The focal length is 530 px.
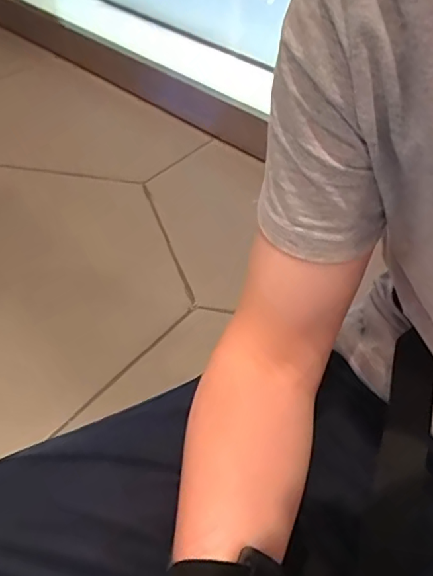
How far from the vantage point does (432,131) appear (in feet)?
0.81

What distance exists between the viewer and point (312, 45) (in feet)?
0.88

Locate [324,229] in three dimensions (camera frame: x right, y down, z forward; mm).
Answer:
(65, -36, 317)

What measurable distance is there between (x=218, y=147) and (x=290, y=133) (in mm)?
812

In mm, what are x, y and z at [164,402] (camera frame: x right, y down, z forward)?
(-43, 95, 450)

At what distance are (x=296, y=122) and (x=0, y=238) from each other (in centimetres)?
81.8

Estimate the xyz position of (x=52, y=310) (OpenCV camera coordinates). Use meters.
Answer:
(-0.335, 0.044, 1.086)

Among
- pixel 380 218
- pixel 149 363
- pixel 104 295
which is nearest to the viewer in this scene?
pixel 380 218

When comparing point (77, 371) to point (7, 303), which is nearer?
point (7, 303)

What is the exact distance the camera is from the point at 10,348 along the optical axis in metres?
1.06

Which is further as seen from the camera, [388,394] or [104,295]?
[104,295]

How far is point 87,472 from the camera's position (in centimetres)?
35.0

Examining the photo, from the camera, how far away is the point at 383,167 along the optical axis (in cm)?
28.3

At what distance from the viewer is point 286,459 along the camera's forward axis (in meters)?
0.36

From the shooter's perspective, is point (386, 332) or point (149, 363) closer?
point (386, 332)

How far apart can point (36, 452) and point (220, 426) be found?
0.13 m

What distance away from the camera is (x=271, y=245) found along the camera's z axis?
345 millimetres

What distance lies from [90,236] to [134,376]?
1.549 ft

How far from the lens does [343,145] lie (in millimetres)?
288

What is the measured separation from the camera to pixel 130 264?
1.13 m

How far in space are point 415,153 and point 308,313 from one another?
129mm

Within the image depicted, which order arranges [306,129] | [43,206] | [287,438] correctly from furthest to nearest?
[43,206] > [287,438] > [306,129]

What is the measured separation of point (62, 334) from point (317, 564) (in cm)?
85.9
